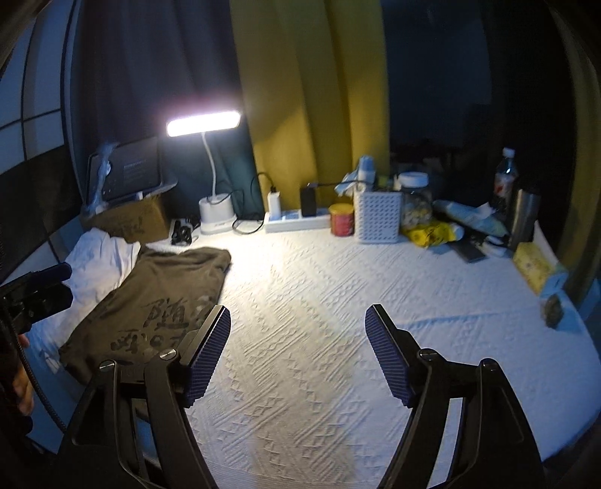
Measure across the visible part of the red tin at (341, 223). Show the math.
Real span ~ 8.0 cm
Endpoints: (341, 202), (342, 237)
Apparent span = sqrt((342 - 341)**2 + (237 - 202)**2) = 35 px
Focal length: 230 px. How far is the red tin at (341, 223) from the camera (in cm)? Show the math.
Distance = focal length * real span / apparent span = 230 * 8.0 / 35 = 52.6 cm
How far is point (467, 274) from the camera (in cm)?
34.6
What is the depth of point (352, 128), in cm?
45.5
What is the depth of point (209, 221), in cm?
60.3
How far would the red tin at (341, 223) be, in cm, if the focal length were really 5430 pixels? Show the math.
Distance = focal length * real span / apparent span = 5430 * 8.0 / 35 = 1241.1 cm
